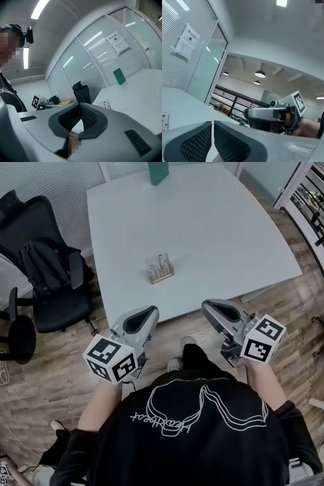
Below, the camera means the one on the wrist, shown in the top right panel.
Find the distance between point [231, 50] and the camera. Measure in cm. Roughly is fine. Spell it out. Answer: Two hundred fifty-six centimetres.
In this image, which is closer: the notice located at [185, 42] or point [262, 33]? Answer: The notice located at [185, 42].
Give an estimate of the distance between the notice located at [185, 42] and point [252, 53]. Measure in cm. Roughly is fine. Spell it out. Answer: One hundred eighty-nine centimetres.
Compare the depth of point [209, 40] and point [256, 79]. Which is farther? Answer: Point [256, 79].
